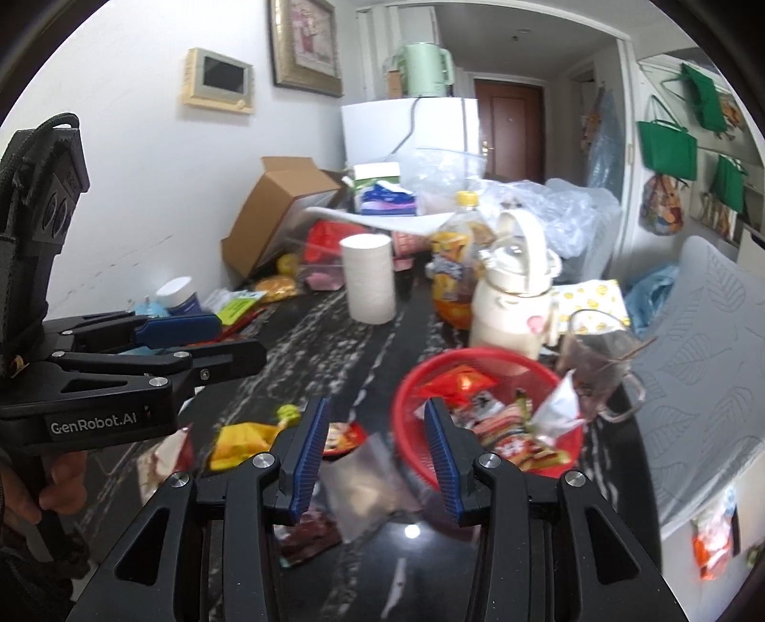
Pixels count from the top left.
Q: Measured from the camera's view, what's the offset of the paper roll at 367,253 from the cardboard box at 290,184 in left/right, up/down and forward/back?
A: 157 mm to the right, 180 mm down and 115 mm back
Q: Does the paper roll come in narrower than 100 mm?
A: yep
